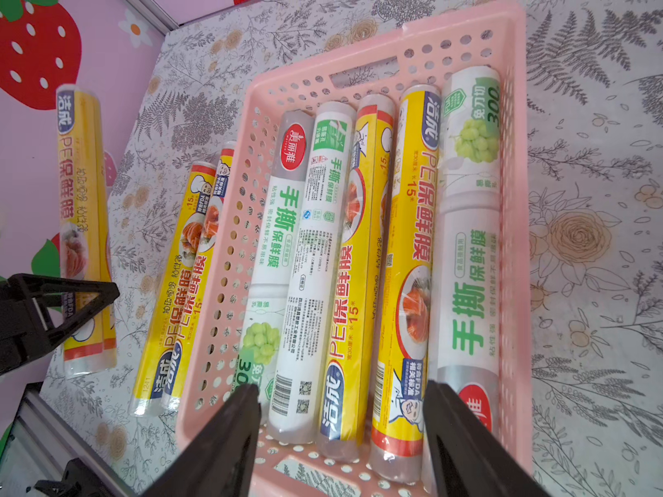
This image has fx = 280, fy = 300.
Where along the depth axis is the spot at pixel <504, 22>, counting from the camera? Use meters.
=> About 0.20 m from the camera.
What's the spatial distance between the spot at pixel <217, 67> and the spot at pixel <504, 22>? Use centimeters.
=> I'd say 46 cm.
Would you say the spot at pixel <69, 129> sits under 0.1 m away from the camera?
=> no
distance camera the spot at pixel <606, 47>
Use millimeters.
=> Estimated at 231 mm.
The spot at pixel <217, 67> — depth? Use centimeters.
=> Around 49 cm.
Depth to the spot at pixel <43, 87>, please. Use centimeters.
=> Maybe 50 cm.
